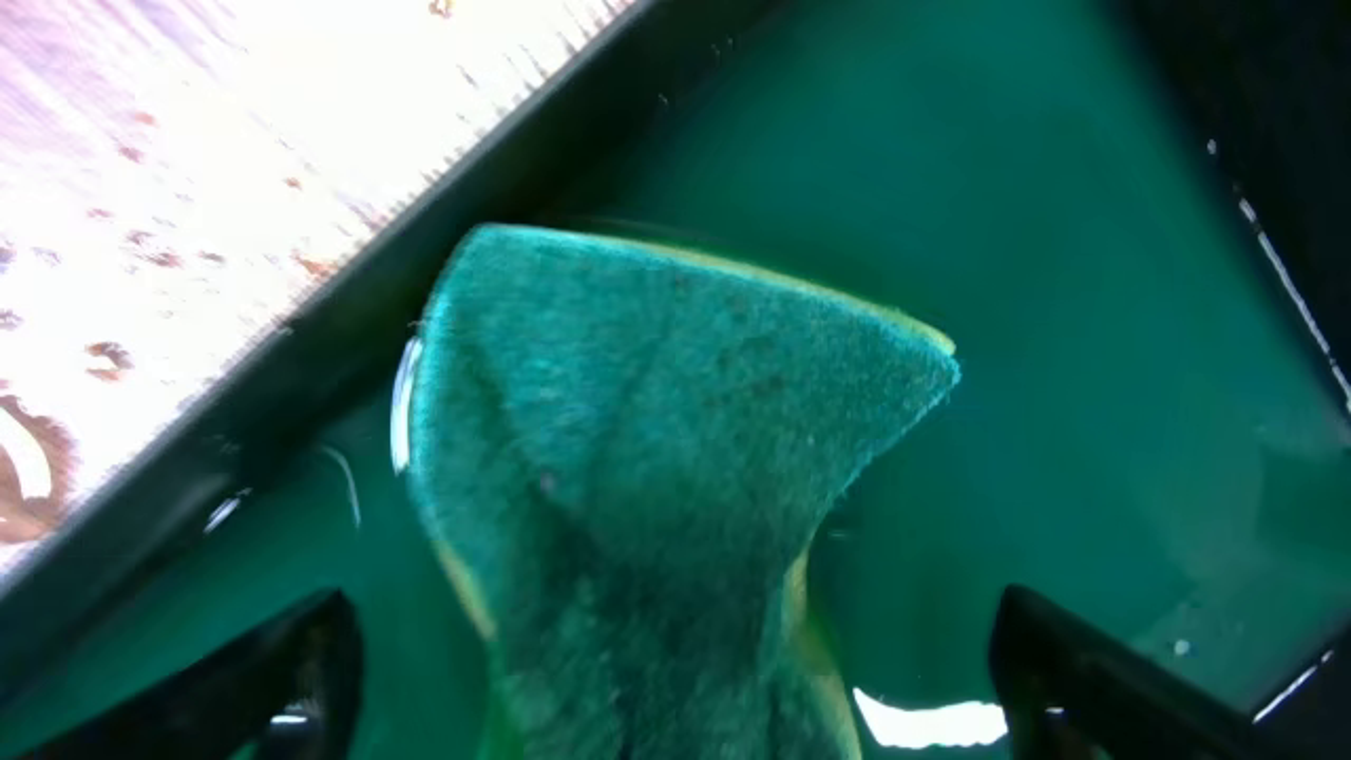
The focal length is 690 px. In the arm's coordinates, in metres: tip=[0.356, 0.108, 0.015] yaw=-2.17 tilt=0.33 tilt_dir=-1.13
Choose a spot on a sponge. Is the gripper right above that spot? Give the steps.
Sponge: at (663, 391)
Where the gripper would land: (670, 624)
Gap right in the picture ≈ -0.001 m
Gap up in the picture ≈ 0.034 m
Picture right, in the arm's axes = (cos(yaw), sin(yaw)) = (cos(-2.17), sin(-2.17)) = (-0.564, -0.826)
Picture up, in the arm's axes = (-sin(yaw), cos(yaw)) = (0.826, -0.564)
Move = gap right · picture right + gap up · picture up = -0.001 · (-0.564, -0.826) + 0.034 · (0.826, -0.564) = (0.029, -0.018) m
Target = tip + move = (0.356, 0.108) + (0.029, -0.018) = (0.385, 0.090) m
Distance to move = √(0.029² + (-0.018)²) = 0.034 m
Lined up (within 0.02 m)? 0.034 ≥ 0.02, so no
